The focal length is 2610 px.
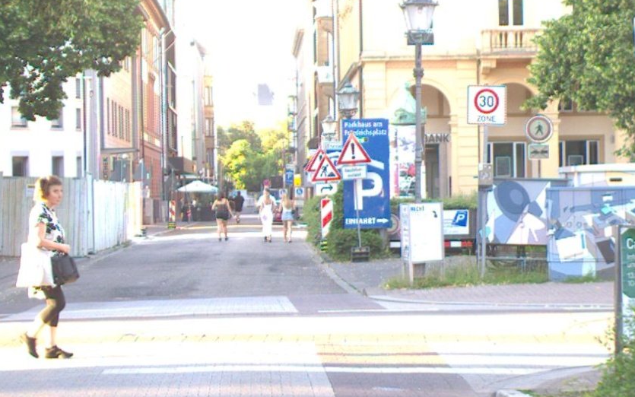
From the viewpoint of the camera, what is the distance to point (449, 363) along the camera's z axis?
2359 centimetres

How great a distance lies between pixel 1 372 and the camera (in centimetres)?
2285

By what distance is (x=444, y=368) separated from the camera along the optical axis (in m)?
23.0

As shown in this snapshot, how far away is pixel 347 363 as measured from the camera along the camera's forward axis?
2347 cm

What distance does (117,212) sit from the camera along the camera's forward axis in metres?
71.6

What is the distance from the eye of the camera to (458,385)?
21394 millimetres

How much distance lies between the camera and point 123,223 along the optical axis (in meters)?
73.4
